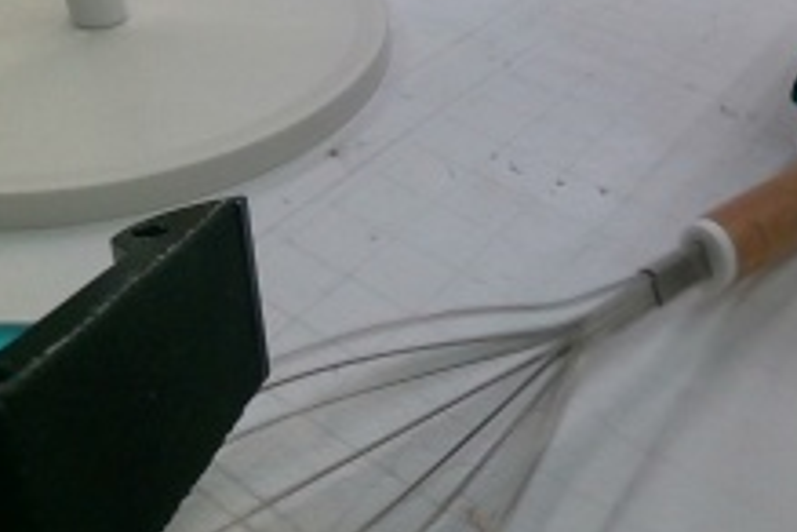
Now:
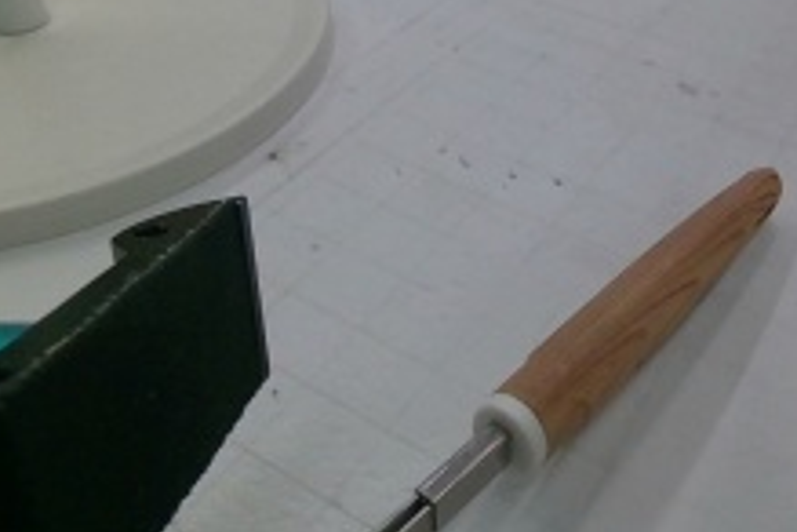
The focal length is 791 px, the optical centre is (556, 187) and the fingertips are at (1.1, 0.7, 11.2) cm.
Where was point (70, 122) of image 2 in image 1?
[148, 110]
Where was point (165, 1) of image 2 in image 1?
[236, 6]
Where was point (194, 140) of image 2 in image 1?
[263, 132]
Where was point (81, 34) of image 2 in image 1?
[158, 32]
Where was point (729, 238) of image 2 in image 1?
[767, 249]
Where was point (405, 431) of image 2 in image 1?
[458, 409]
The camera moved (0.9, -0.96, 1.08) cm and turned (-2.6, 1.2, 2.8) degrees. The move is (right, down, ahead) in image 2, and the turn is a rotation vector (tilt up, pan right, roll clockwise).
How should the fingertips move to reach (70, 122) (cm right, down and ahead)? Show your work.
In image 1: (148, 110)
Lens distortion: small
Corrected for the turn = (148, 110) rotated by (2.6, -1.2, -2.8) degrees = (120, 93)
Parallax in x = 120 − 70 = 50 px
Pixels from centre = 120 − 556 = -436 px
Depth = (focal length × move right − pixels from centre × move ahead) ÷ parallax = (791 × 0.9 − (-436) × 1.08) ÷ 50 = (711.9 − (-470.88)) ÷ 50 = 1182.78 ÷ 50 = 23.7 cm
Right of the camera = (x − centre x) × depth ÷ focal length = (70 − 556) × 23.7 ÷ 791 = -14.6 cm
Down from the camera = (y − centre y) × depth ÷ focal length = (122 − 187) × 23.7 ÷ 791 = -1.9 cm
From the fingertips = (right, down, depth) − fingertips = (-14.6, -1.9, 23.7) − (1.1, 0.7, 11.2) = (-15.7, -2.6, 12.5) cm
Between the fingers? no
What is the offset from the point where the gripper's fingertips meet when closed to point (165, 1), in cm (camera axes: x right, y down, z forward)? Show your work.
In image 1: (236, 6)
Lens distortion: small
Corrected for the turn = (236, 6) rotated by (2.6, -1.2, -2.8) degrees = (203, -17)
Parallax in x = 203 − 165 = 38 px
Pixels from centre = 203 − 556 = -353 px
Depth = (focal length × move right − pixels from centre × move ahead) ÷ parallax = (791 × 0.9 − (-353) × 1.08) ÷ 38 = (711.9 − (-381.24)) ÷ 38 = 1093.14 ÷ 38 = 28.8 cm
Right of the camera = (x − centre x) × depth ÷ focal length = (165 − 556) × 28.8 ÷ 791 = -14.2 cm
Down from the camera = (y − centre y) × depth ÷ focal length = (1 − 187) × 28.8 ÷ 791 = -6.8 cm
From the fingertips = (right, down, depth) − fingertips = (-14.2, -6.8, 28.8) − (1.1, 0.7, 11.2) = (-15.3, -7.5, 17.6) cm
Between the fingers? no
